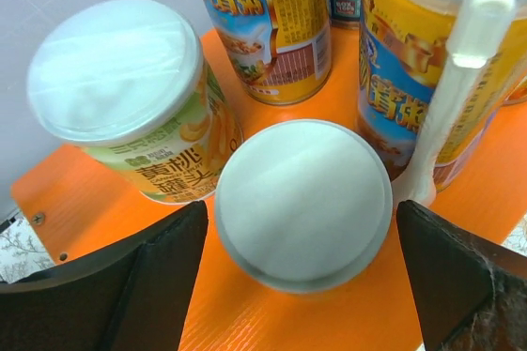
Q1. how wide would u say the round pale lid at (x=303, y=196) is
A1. approx. 2.5 in

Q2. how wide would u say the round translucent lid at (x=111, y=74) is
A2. approx. 2.9 in

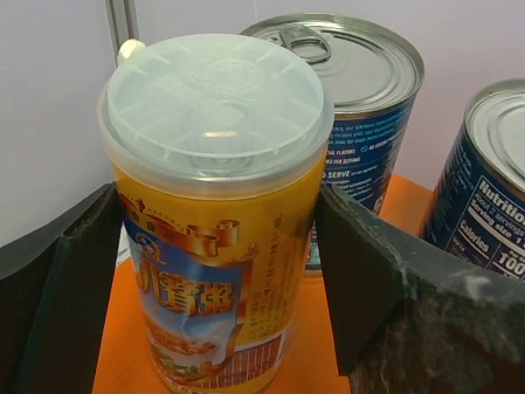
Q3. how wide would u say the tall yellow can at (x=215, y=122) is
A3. approx. 2.2 in

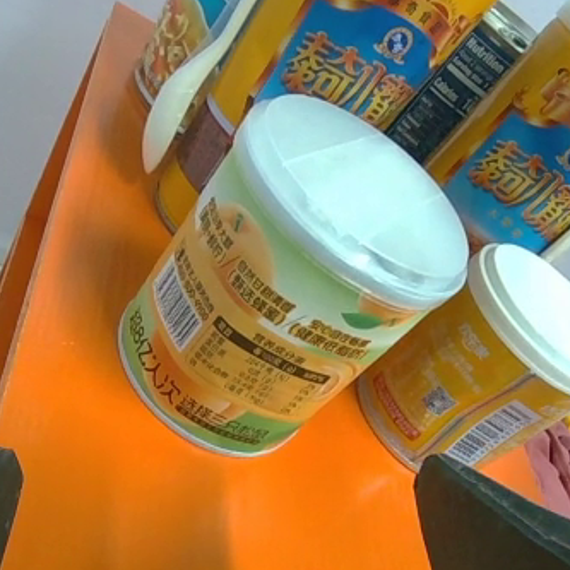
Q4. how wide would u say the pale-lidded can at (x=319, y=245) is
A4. approx. 2.6 in

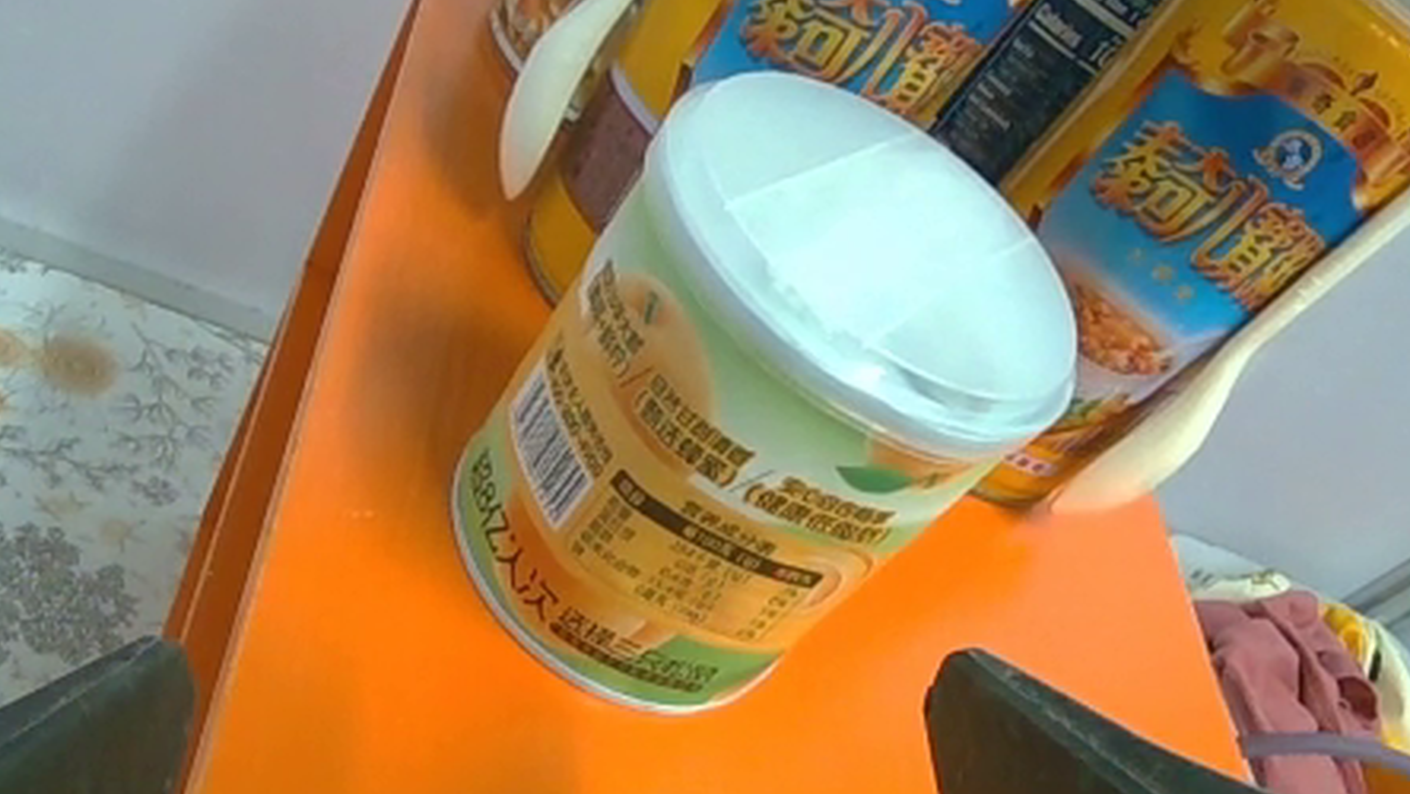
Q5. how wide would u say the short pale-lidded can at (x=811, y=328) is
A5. approx. 2.6 in

